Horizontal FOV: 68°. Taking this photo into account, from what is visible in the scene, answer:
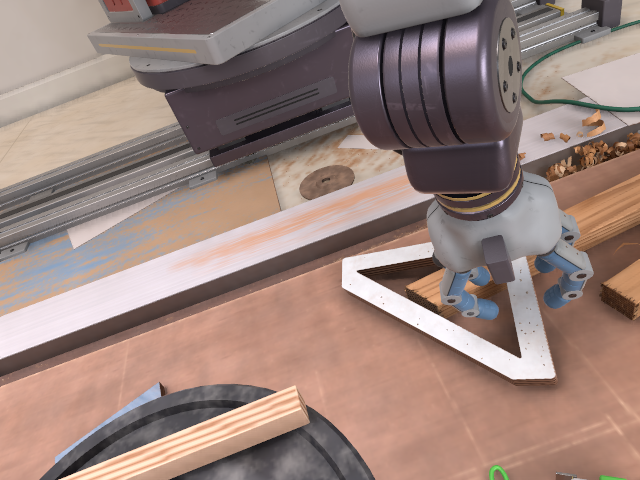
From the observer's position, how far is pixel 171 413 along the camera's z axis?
0.226 meters

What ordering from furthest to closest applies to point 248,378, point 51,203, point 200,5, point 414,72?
point 51,203 → point 200,5 → point 248,378 → point 414,72

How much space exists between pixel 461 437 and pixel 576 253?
0.189 m

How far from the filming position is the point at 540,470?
1.261ft

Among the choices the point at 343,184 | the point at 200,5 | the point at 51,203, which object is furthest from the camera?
the point at 51,203

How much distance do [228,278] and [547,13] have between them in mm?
900

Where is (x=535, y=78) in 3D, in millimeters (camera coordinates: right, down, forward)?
(404, -303, 889)

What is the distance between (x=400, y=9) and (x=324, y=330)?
399 mm

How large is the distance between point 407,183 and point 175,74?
0.420 meters

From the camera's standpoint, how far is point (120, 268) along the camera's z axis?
809 mm

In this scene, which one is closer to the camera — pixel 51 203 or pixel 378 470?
pixel 378 470

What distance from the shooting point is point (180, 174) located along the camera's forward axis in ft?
3.124

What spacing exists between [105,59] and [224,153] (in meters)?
1.067

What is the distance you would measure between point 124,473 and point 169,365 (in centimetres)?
41.6

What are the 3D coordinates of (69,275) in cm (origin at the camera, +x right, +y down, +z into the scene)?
(-44.4, 6.3, 84.0)

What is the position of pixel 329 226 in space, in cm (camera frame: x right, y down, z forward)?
(1.3, -1.9, 67.3)

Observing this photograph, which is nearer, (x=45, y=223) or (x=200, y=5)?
(x=200, y=5)

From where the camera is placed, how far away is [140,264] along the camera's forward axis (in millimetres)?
741

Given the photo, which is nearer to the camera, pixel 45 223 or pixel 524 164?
pixel 524 164

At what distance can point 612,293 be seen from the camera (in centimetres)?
46.1

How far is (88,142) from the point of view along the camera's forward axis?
4.416 feet

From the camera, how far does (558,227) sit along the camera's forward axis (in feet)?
1.100

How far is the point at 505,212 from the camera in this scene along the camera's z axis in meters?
0.317
